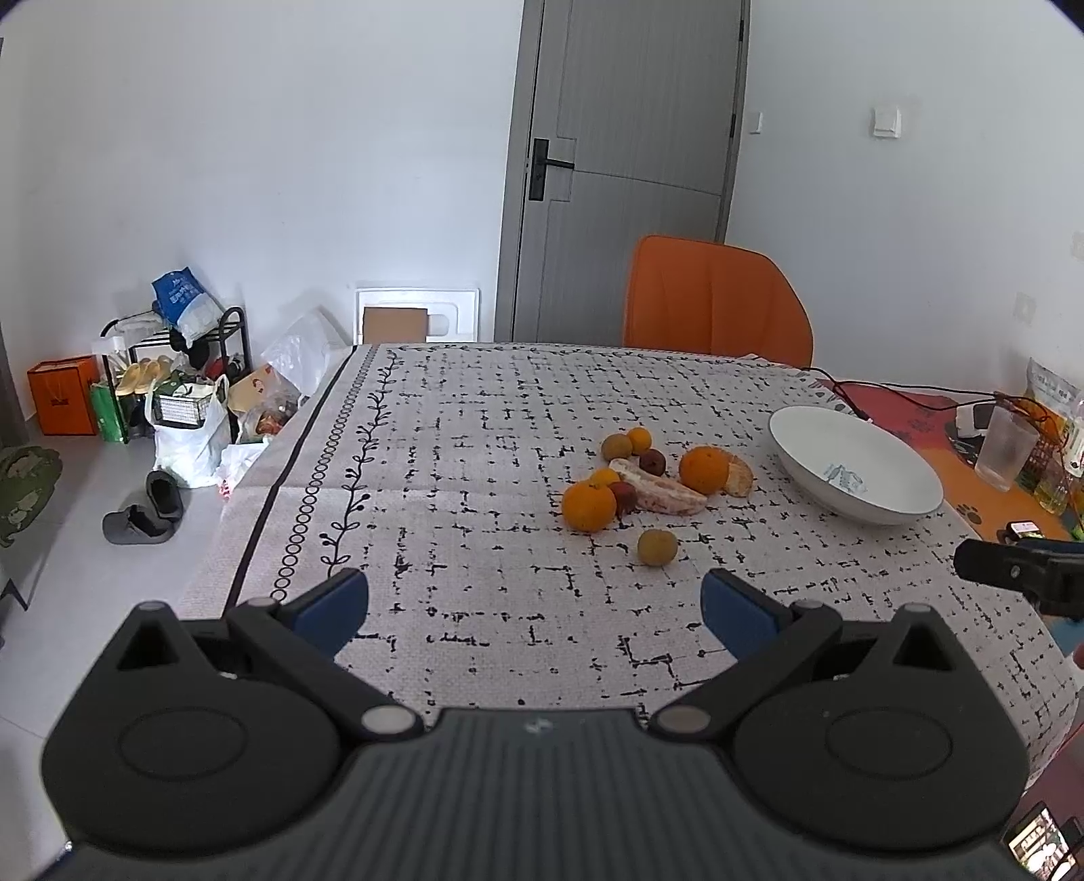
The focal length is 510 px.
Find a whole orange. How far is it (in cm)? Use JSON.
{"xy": [705, 466], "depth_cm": 40.3}
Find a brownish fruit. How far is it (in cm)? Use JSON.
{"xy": [652, 460], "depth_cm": 42.4}
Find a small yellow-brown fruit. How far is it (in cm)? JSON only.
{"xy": [656, 545], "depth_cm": 32.7}
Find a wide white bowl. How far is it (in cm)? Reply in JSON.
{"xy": [848, 463], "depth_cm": 47.8}
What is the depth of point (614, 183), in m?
1.667
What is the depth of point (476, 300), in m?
1.812
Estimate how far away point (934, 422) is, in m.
0.670
